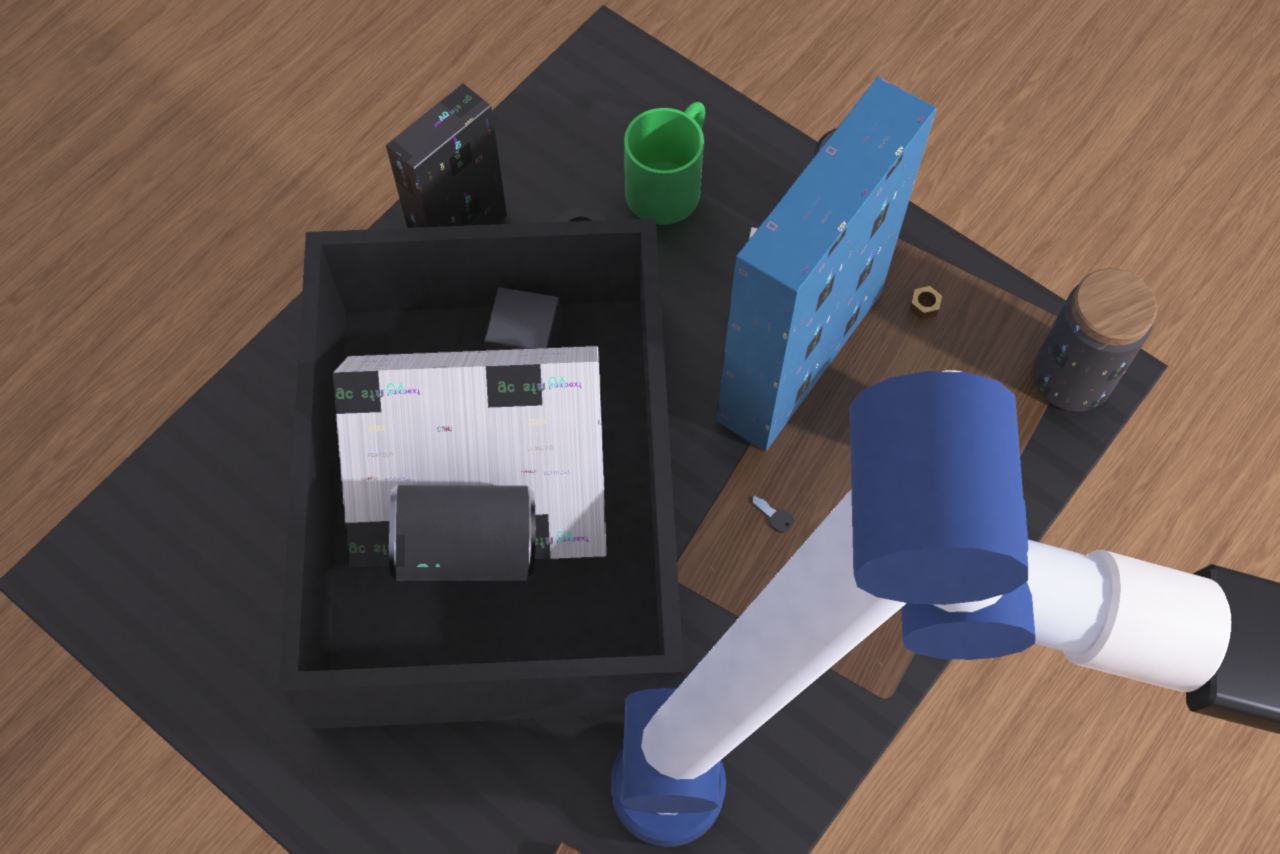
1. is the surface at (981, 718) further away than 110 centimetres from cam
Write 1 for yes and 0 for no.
1
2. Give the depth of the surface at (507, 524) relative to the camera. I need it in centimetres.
110 centimetres.
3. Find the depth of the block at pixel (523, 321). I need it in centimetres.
128 centimetres.
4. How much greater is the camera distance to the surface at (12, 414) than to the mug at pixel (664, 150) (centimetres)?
83 centimetres.
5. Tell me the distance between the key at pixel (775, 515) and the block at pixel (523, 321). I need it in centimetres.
28 centimetres.
